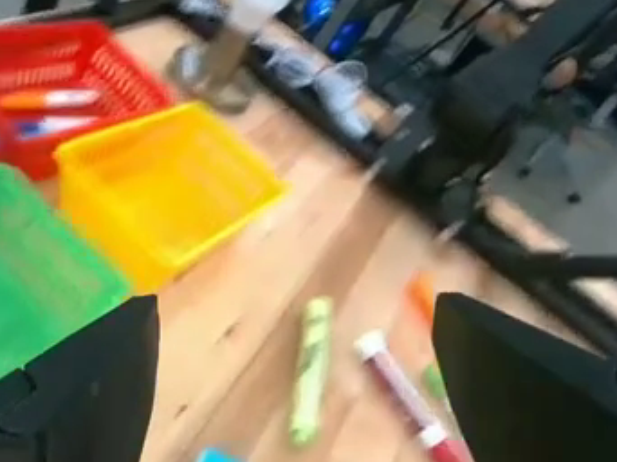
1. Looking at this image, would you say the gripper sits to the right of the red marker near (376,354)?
Nope.
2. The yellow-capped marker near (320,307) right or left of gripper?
Right.
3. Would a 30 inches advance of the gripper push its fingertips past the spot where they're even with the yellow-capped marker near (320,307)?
Yep.
